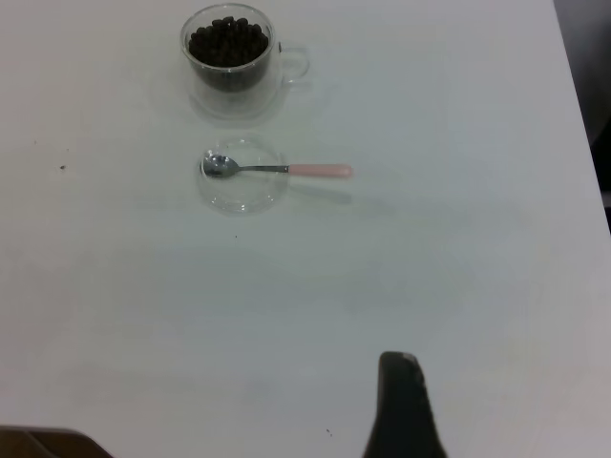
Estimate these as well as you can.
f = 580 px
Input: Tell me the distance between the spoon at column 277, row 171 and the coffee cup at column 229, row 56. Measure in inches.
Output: The segment joining the spoon at column 277, row 171 and the coffee cup at column 229, row 56 has a length of 4.5 in.
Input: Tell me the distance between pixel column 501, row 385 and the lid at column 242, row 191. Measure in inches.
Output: The segment joining pixel column 501, row 385 and the lid at column 242, row 191 has a length of 10.9 in.
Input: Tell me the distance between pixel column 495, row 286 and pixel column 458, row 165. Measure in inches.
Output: The segment joining pixel column 495, row 286 and pixel column 458, row 165 has a length of 5.0 in.
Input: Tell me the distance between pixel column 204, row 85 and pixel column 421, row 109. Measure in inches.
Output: The segment joining pixel column 204, row 85 and pixel column 421, row 109 has a length of 8.5 in.
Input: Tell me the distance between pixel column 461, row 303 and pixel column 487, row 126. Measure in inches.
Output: The segment joining pixel column 461, row 303 and pixel column 487, row 126 has a length of 7.6 in.
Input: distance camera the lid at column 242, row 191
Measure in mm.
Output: The distance from the camera to the lid at column 242, row 191 is 539 mm.
